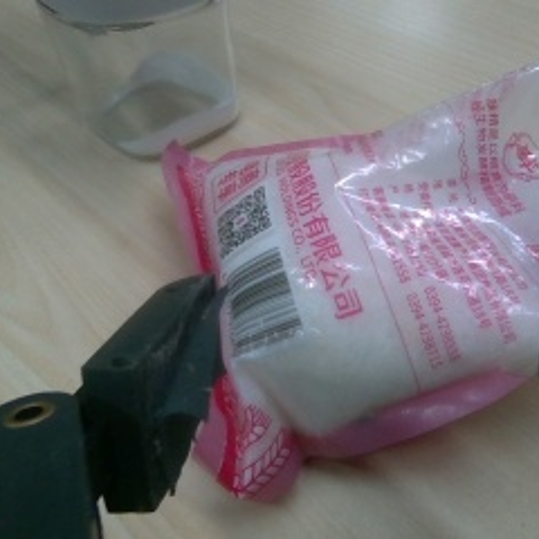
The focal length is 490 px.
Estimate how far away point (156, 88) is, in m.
0.234
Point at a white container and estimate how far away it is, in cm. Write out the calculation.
Pixel: (142, 50)
Endpoints: (68, 78), (232, 78)
Apparent size = 232 - 68 = 164 px
True size ≈ 8.1 cm
Depth = focal length × true size / apparent size = 490 × 8.1 / 164 = 24.2 cm
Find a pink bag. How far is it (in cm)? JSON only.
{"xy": [385, 241], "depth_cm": 14.2}
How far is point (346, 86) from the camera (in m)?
0.305
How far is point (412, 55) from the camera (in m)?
0.337
